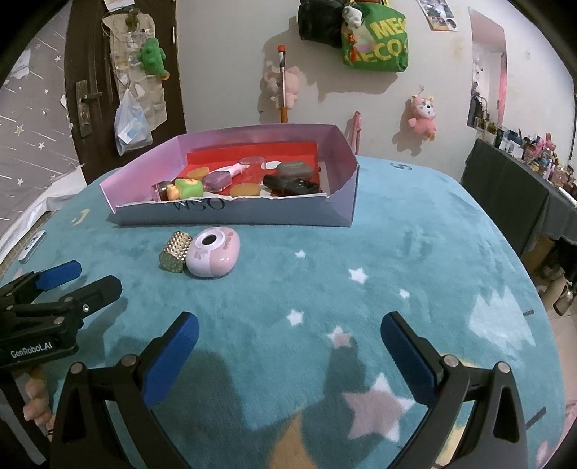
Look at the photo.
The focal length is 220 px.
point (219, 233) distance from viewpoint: 18.4cm
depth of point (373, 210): 24.9cm
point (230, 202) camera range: 20.3cm
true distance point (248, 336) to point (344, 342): 6.3cm
